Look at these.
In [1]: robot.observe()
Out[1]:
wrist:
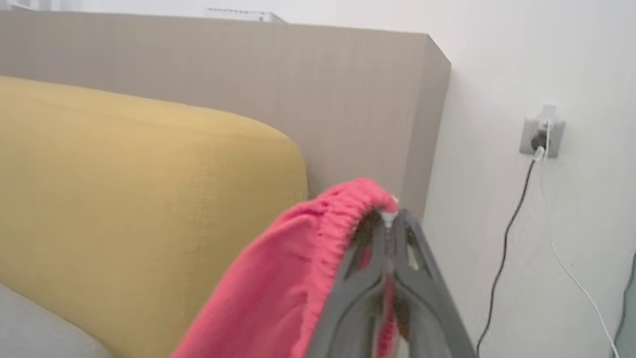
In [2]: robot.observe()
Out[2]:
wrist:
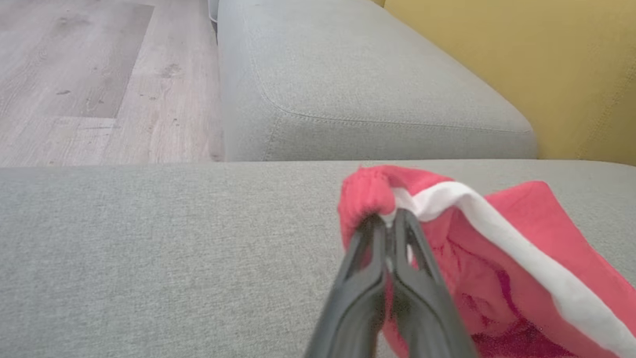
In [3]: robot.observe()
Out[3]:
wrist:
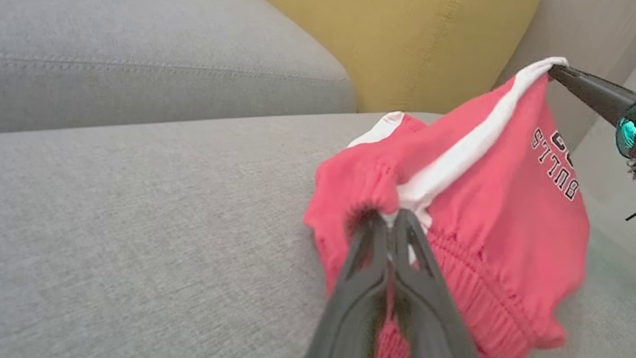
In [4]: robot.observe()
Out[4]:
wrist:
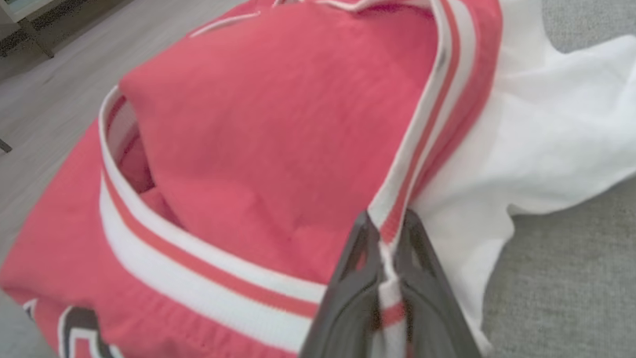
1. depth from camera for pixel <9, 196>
About 37.0 inches
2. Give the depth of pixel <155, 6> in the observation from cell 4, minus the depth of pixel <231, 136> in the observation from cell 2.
34.4 inches
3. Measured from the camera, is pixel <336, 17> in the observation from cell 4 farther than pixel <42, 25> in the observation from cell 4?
Nope
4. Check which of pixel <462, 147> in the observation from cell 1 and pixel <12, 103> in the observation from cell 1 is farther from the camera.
Pixel <462, 147> in the observation from cell 1
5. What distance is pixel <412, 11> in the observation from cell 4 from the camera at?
About 4.6 inches
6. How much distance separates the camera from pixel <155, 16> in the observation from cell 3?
About 19.5 inches
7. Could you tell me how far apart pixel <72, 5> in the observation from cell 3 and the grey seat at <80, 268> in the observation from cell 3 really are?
About 15.2 inches
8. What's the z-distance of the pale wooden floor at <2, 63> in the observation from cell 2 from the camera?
About 50.0 inches
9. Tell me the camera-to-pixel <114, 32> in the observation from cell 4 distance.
About 58.7 inches
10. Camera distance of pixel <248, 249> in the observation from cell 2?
About 10.5 inches
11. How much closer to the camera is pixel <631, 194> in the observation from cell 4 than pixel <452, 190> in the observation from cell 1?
33.4 inches
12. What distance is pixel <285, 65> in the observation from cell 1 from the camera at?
About 32.3 inches
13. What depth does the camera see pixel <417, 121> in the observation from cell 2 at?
About 24.3 inches
